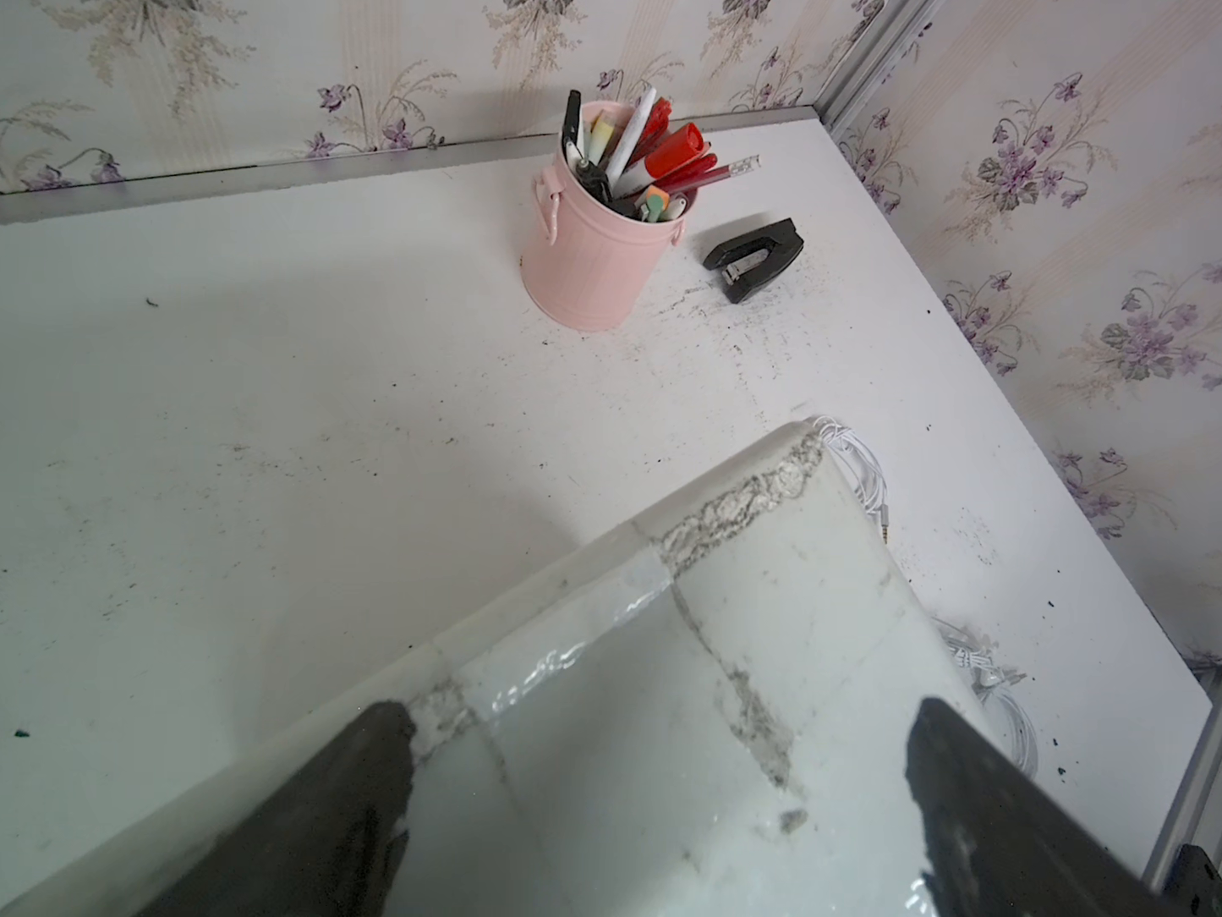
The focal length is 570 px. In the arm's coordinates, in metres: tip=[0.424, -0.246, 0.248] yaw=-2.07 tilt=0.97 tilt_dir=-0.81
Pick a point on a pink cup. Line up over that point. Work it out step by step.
Pink cup: pixel (592, 255)
Where the gripper would land: (613, 721)
Gap right in the picture ≈ 0.037 m (as if seen from straight overhead; perspective puts the point's pixel left of the landing spot)
Gap up in the picture ≈ 0.239 m
Picture right, in the arm's axes = (cos(yaw), sin(yaw)) = (cos(-2.07), sin(-2.07)) = (-0.479, -0.878)
Picture up, in the arm's axes = (-sin(yaw), cos(yaw)) = (0.878, -0.479)
Move = gap right * picture right + gap up * picture up = 0.037 * (-0.479, -0.878) + 0.239 * (0.878, -0.479) = (0.192, -0.147) m
Target = tip + move = (0.424, -0.246) + (0.192, -0.147) = (0.616, -0.393) m
Distance to move = sqrt(0.192^2 + (-0.147)^2) = 0.242 m
Lined up to begin with (within 0.02 m)? 0.242 >= 0.02, so no
